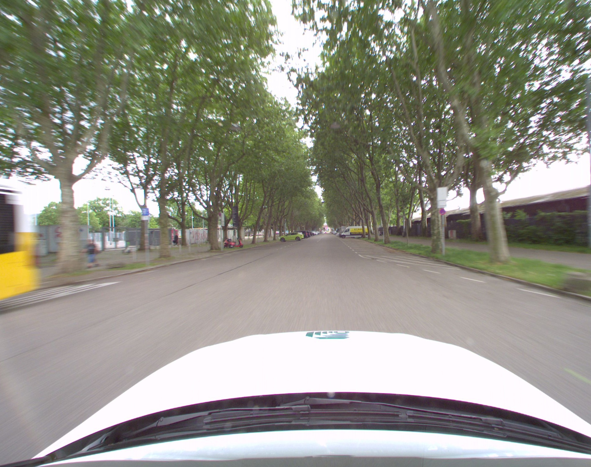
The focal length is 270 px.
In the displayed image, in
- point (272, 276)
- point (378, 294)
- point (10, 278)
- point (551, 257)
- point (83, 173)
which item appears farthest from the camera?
point (83, 173)

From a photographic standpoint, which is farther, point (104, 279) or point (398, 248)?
point (398, 248)

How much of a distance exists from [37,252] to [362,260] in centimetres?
1198

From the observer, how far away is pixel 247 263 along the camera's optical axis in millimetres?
14257

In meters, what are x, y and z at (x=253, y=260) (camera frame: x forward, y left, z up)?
(16.42, 2.42, -1.57)

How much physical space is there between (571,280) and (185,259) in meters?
20.7

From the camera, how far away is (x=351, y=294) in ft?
21.0

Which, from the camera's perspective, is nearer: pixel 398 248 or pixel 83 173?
pixel 83 173

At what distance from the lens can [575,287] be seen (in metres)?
5.78

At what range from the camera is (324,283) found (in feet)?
25.9

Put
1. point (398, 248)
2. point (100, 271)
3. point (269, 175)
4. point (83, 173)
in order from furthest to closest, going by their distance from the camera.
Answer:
point (269, 175)
point (398, 248)
point (100, 271)
point (83, 173)

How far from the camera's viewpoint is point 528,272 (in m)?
8.10

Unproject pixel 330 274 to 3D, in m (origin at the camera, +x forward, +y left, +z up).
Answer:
(9.59, -1.31, -1.45)

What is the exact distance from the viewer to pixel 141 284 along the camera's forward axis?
961cm

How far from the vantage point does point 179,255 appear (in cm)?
2347

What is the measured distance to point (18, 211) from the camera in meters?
7.06

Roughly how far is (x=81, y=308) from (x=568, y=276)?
11.5m

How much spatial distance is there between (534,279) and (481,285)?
1739mm

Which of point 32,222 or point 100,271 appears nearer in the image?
point 32,222

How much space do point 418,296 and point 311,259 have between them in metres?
9.23

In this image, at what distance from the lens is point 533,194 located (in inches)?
1130

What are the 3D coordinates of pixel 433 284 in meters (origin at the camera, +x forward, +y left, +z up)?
(7.31, -4.00, -1.45)

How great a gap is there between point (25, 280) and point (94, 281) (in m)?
4.90
